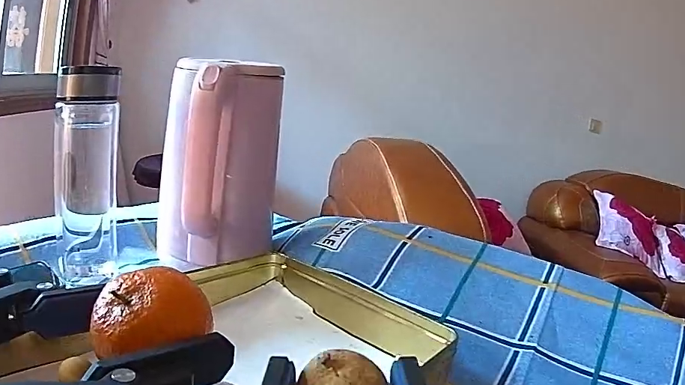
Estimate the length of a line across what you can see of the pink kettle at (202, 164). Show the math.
True span: about 12.4 cm
Edge pixels: (162, 161), (276, 170)
Span in pixels = sqrt((276 - 162)^2 + (170 - 161)^2) = 114 px
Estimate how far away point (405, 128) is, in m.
2.487
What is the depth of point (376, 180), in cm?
149.3
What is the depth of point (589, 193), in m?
2.320
